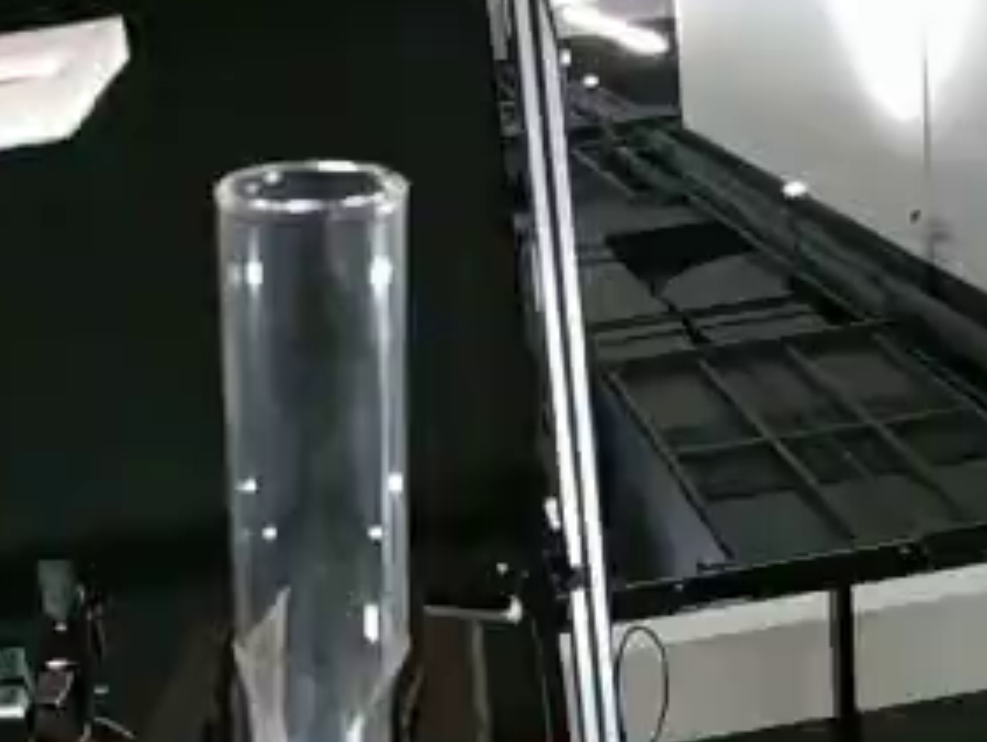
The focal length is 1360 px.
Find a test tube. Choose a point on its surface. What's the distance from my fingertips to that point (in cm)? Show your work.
Where the fingertips would meet: pixel (336, 687), depth ≈ 15.6 cm
Test tube: pixel (306, 229), depth ≈ 12.8 cm
Forward = object depth - fingertip depth = 12.8 - 15.6 = -2.8 cm
Right of the fingertips ≈ -0.1 cm
Down from the fingertips ≈ -5.2 cm
Total distance = √(forward² + right² + down²) = √((-2.8)² + (-0.1)² + (-5.2)²) = 5.9 cm
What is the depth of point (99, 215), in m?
1.415
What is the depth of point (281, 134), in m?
1.415
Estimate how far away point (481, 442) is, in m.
1.515
